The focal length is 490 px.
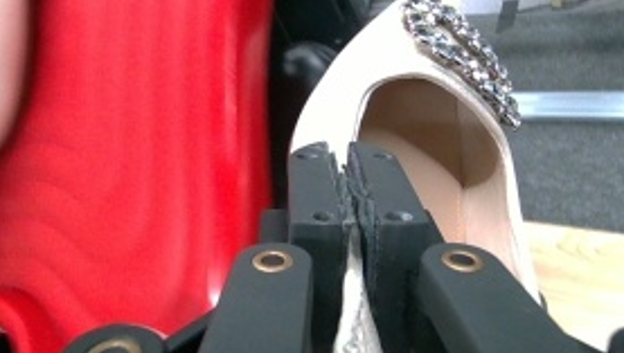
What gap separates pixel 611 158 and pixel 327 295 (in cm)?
127.0

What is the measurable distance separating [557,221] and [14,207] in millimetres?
1129

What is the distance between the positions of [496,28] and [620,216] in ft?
2.335

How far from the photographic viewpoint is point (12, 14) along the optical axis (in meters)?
0.221

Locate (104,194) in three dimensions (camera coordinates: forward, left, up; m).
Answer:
(0.195, 0.083, -0.007)

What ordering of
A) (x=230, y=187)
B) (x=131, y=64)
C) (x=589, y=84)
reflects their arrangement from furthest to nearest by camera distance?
(x=589, y=84) → (x=131, y=64) → (x=230, y=187)

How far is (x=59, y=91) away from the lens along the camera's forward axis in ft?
0.734

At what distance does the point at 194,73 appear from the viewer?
0.573 ft

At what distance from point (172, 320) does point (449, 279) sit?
0.123m

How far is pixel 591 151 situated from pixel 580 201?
0.456 feet

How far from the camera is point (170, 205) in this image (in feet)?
0.570

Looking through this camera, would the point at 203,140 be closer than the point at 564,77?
Yes

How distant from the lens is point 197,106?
17.2cm

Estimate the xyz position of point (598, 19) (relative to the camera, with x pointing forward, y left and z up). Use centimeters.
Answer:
(137.6, -80.4, 44.5)

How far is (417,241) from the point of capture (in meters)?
0.081

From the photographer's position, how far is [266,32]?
0.174m

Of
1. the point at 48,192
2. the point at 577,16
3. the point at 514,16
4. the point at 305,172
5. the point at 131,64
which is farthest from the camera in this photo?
the point at 514,16

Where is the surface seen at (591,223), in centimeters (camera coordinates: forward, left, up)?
(108.8, -61.0, -10.3)

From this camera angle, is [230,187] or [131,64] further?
[131,64]

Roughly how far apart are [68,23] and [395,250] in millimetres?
209

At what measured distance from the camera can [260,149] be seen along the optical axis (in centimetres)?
16.5

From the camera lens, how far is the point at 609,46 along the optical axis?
1314mm

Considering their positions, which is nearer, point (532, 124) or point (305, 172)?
point (305, 172)
